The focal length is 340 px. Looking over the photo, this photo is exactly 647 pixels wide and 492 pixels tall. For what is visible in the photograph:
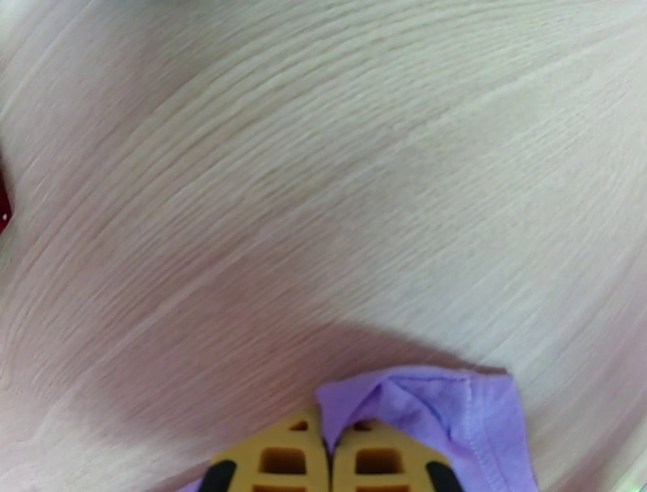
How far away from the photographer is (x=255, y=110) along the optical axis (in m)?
0.083

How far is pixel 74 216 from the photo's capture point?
0.082m

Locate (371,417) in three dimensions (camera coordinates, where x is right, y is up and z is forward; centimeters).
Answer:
(1.2, -4.5, 8.6)

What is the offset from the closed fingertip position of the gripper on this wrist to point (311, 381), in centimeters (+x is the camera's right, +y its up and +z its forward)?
(-0.7, 1.2, 0.1)

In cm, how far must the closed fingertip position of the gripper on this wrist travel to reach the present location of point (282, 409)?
1.6

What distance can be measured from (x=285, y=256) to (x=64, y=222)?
0.074m

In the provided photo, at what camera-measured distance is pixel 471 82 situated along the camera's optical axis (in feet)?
0.280

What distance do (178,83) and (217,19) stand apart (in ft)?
0.080

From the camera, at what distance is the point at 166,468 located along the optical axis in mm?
92

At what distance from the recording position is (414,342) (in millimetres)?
92

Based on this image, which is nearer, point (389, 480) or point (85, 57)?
point (389, 480)

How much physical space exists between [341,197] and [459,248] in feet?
0.117

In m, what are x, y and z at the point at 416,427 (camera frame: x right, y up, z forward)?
(0.027, -0.053, 0.091)

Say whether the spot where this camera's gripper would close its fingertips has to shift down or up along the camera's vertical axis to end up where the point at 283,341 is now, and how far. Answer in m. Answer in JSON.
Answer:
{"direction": "up", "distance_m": 0.025}

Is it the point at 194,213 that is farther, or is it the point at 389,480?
the point at 194,213

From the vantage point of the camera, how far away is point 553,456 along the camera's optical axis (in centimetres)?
10.2

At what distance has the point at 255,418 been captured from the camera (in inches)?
3.60

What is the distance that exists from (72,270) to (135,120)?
0.051 m

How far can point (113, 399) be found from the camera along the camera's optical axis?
89 millimetres

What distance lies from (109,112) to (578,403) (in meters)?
0.204

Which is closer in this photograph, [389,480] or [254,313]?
[389,480]

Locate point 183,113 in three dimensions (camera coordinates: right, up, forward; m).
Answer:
(-0.040, 0.039, 0.082)

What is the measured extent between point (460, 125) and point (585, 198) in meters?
0.056

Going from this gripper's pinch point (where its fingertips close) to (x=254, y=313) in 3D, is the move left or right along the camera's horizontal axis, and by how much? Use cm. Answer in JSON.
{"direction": "left", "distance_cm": 2.2}

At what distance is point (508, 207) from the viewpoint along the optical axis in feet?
0.294
